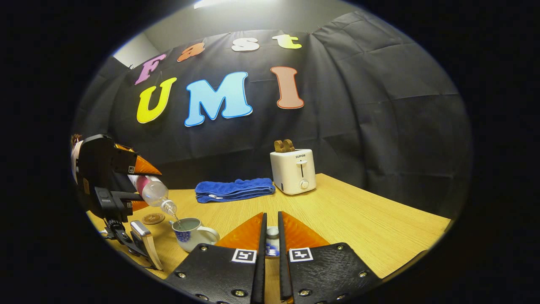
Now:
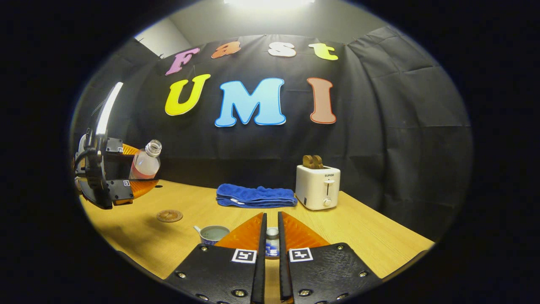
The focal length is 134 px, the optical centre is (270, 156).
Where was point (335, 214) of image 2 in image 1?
[315, 196]
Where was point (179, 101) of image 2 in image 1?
[149, 108]
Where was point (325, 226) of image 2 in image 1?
[306, 210]
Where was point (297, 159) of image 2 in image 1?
[270, 147]
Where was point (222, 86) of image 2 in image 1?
[188, 87]
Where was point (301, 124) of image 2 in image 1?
[269, 112]
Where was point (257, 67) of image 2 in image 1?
[221, 64]
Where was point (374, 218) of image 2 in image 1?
[359, 194]
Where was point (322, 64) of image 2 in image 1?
[286, 53]
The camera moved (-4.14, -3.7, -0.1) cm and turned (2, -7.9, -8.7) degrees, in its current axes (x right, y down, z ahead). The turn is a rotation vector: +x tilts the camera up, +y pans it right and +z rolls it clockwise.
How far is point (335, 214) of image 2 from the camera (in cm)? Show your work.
Match in image 1: (315, 196)
Lens distortion: too large to triangulate
Estimated depth: about 38.0 cm
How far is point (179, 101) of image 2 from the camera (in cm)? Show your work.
Match in image 1: (149, 108)
Lens distortion: too large to triangulate
Estimated depth: about 66.4 cm
